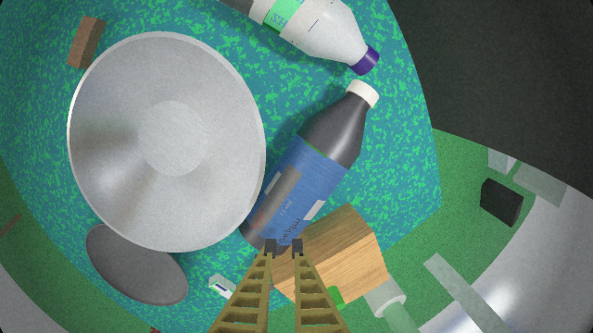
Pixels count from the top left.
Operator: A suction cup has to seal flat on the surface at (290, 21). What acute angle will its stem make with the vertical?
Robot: 49 degrees
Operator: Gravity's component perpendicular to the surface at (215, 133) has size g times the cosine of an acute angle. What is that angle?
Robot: 46 degrees
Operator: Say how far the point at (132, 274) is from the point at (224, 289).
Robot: 16 centimetres
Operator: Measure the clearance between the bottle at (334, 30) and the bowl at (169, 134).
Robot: 5 centimetres
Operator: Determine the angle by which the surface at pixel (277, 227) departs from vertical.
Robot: 77 degrees
